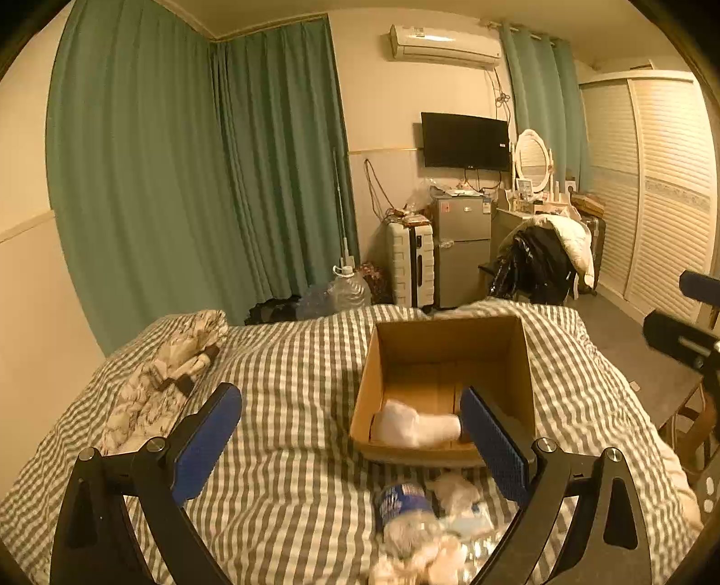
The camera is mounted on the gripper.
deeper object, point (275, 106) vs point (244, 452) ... point (275, 106)
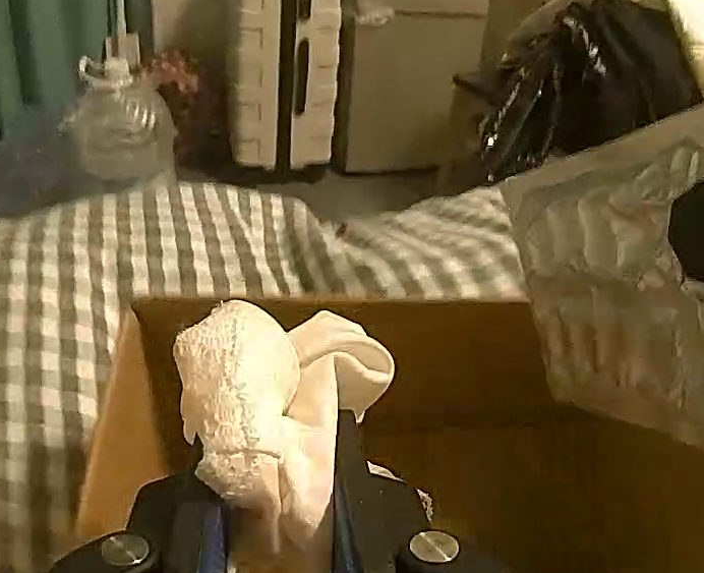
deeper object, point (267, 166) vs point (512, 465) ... point (267, 166)
